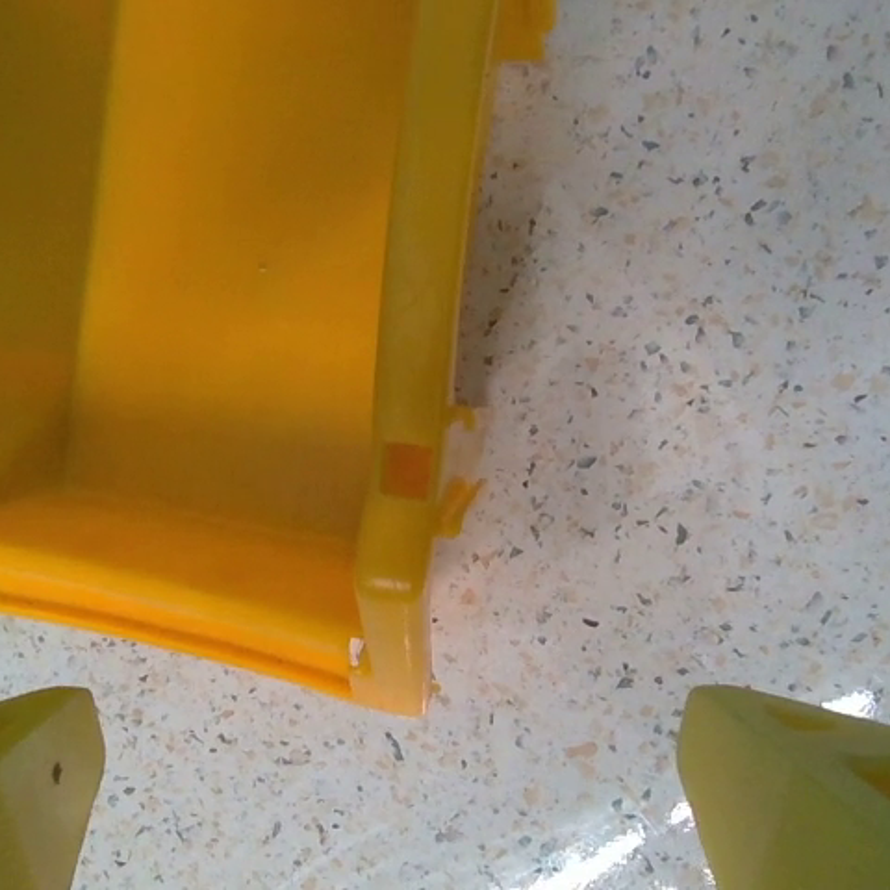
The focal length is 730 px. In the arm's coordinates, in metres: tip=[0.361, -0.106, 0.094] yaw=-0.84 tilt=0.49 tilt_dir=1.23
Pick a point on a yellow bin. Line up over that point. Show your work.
Yellow bin: at (121, 260)
Where the gripper would land: (473, 586)
Error right in the image ≈ -0.090 m
Error up in the image ≈ 0.084 m
Image right, in the arm's axes = (cos(yaw), sin(yaw)) = (cos(-0.84), sin(-0.84)) = (0.667, -0.745)
Image up, in the arm's axes = (-sin(yaw), cos(yaw)) = (0.745, 0.667)
Move = error right × image right + error up × image up = -0.090 × (0.667, -0.745) + 0.084 × (0.745, 0.667) = (0.003, 0.123) m
New position = tip + move = (0.361, -0.106) + (0.003, 0.123) = (0.364, 0.017) m
Distance to move = √(0.003² + 0.123²) = 0.123 m
Lined up before the move (within 0.02 m)? 0.123 ≥ 0.02, so no
